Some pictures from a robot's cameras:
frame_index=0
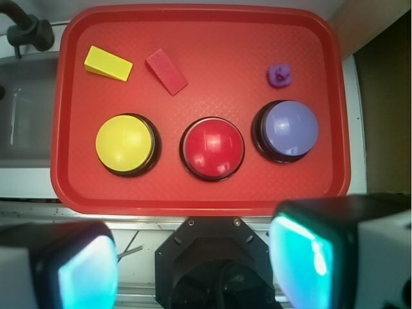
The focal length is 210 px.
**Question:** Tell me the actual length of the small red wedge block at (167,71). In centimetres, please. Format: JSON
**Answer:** {"answer_cm": 6}

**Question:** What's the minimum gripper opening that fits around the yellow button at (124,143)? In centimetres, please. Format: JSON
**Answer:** {"answer_cm": 7}

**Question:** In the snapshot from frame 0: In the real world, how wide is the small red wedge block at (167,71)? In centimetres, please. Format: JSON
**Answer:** {"answer_cm": 3}

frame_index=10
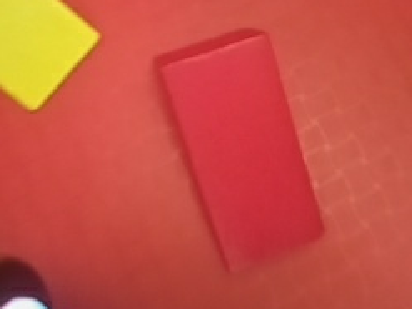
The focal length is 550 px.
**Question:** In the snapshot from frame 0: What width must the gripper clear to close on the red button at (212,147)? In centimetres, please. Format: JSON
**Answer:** {"answer_cm": 8}

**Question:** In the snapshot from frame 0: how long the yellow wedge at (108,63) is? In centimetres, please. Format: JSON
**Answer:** {"answer_cm": 6}

